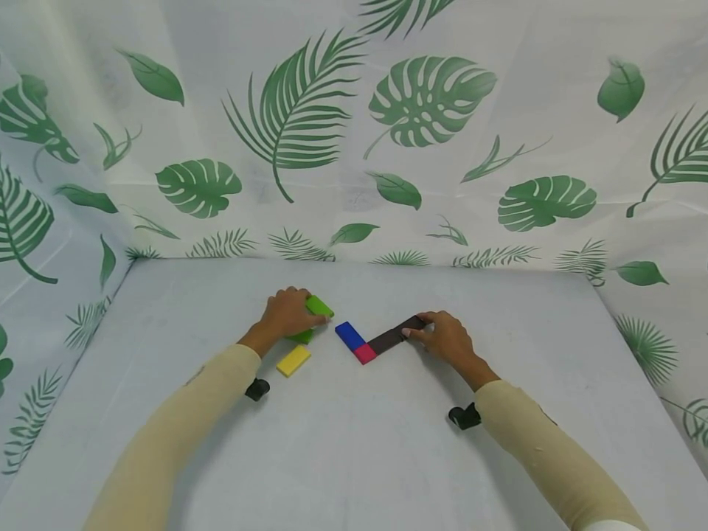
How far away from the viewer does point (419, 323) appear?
69.5 centimetres

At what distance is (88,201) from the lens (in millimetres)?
533

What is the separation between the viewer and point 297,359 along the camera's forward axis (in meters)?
0.63

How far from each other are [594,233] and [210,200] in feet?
2.38

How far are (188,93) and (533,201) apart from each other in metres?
0.56

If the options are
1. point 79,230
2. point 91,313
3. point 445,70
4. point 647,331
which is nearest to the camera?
point 445,70

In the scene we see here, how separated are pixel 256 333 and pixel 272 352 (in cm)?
10.4

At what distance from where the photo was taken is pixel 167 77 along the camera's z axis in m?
0.45

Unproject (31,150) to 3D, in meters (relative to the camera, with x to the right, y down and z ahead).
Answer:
(-0.426, -0.169, 0.433)

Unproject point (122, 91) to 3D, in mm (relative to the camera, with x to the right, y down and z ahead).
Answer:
(-319, -266, 463)

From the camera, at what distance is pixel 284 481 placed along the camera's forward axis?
50.2cm

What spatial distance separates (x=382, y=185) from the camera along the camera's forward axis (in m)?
0.60

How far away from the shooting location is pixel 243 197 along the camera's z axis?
2.133 ft

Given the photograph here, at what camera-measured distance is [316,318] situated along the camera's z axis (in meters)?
0.62

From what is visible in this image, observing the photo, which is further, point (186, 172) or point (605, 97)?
point (186, 172)

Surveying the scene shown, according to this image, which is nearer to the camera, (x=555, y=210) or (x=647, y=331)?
(x=555, y=210)

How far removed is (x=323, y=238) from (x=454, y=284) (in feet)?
0.98

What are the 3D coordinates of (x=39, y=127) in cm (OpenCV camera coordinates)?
(-38.4, -18.7, 40.1)

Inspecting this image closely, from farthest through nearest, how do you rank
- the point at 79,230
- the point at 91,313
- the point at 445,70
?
the point at 91,313
the point at 79,230
the point at 445,70

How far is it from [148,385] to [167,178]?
1.293 feet

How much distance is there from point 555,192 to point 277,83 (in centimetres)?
45.8

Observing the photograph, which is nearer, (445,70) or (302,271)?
(445,70)

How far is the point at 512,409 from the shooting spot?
1.563 feet
